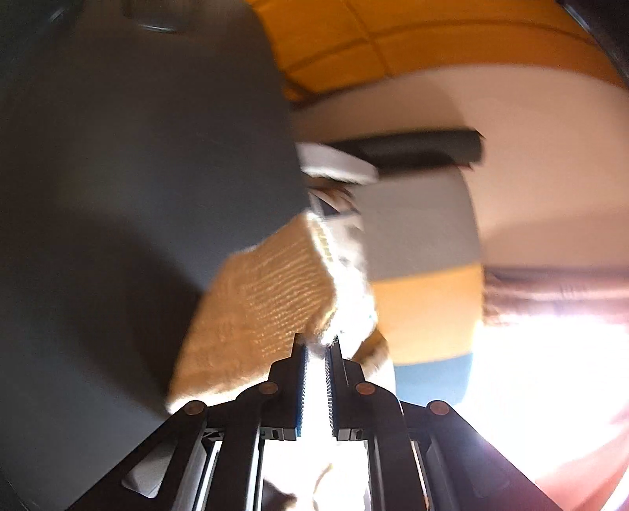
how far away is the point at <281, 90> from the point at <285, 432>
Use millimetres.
Just about 458 millimetres.
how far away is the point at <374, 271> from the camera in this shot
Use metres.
Roughly 0.896 metres from the viewpoint.
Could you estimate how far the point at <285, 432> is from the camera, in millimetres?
Estimated at 64 millimetres.
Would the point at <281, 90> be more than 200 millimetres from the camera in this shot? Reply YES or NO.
YES
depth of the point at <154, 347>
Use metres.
0.152 metres or so.
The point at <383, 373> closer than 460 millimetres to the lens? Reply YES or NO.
NO
